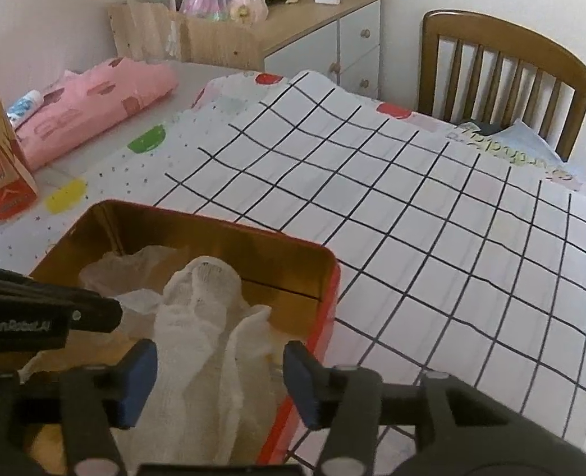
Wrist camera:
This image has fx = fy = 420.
Input: Compared with the black grid at (427,229), is point (330,61) farther from the camera?
a. No b. Yes
Output: b
Input: Which lies at a shorter distance from the camera: point (239,204) or the wooden slat-back chair at (508,41)?
a. point (239,204) b. the wooden slat-back chair at (508,41)
Output: a
Input: Give me the range from the camera to point (260,110).
a. 45.5 cm b. 23.4 cm
Output: a
Input: Compare point (158,406) with point (298,452): which one is closer to the camera?
a. point (298,452) b. point (158,406)
Output: b
Input: How far does point (312,179) lie from the point of view of this shot?
a. 39.5 cm b. 73.4 cm c. 136.1 cm
Output: a
Input: How far away from the viewer does point (224,390) sit?
a. 69.4 cm b. 36.5 cm c. 19.2 cm d. 10.1 cm
Output: c
